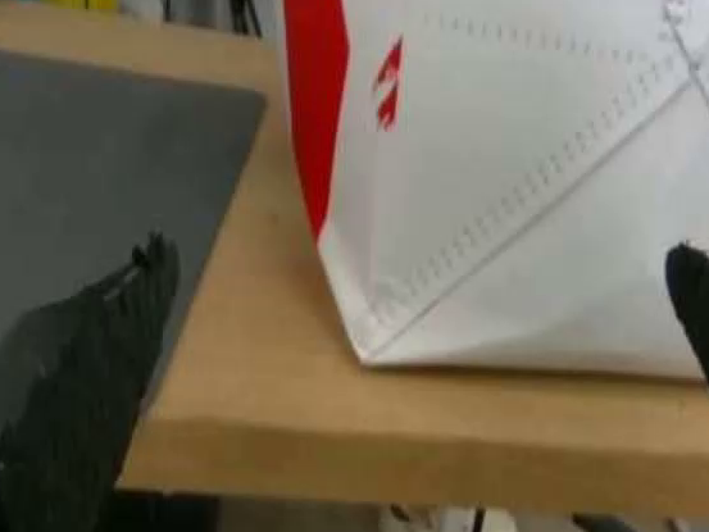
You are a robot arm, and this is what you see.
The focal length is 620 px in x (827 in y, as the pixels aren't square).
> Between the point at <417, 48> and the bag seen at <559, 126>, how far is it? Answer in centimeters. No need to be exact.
around 5 centimeters
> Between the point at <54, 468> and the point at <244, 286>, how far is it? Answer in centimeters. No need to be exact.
around 18 centimeters
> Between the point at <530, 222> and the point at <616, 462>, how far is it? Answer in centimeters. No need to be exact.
around 7 centimeters
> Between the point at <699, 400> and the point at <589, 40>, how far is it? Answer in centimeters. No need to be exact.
around 11 centimeters
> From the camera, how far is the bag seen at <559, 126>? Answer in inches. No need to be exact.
around 8 inches
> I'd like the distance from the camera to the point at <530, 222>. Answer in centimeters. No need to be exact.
around 21 centimeters
